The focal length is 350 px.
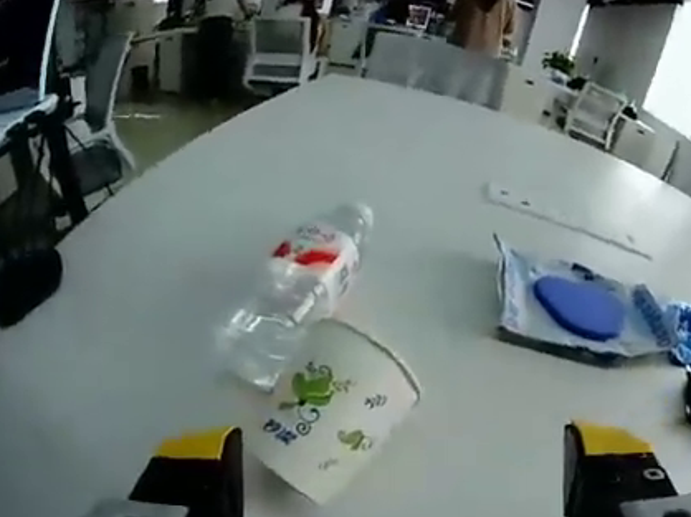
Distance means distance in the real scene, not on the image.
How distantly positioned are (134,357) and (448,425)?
0.224m

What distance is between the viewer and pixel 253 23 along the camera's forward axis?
6.777ft

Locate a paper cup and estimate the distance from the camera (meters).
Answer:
[331, 422], 0.141 meters

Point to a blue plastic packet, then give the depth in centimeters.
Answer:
[592,311], 26.6 centimeters

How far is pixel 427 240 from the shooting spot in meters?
0.344

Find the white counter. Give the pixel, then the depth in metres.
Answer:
[427, 182], 0.443 metres

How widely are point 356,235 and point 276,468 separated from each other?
7.06 inches

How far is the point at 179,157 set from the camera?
0.451 m

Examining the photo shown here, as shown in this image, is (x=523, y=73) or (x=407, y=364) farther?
(x=523, y=73)

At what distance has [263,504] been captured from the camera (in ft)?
0.502

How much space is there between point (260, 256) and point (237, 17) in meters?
3.202

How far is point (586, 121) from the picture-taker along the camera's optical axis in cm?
242.7

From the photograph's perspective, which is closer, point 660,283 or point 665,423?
point 665,423

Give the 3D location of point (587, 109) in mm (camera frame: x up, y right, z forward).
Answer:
(1389, 2087, 2366)

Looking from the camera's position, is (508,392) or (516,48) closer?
(508,392)

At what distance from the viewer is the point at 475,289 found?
0.294 m

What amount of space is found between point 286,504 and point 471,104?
38.45 inches

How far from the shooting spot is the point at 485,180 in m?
0.475

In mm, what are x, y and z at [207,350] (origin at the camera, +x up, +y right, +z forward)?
(-63, -99, 227)

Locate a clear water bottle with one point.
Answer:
[291, 298]

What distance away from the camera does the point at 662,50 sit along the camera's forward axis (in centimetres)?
222.2
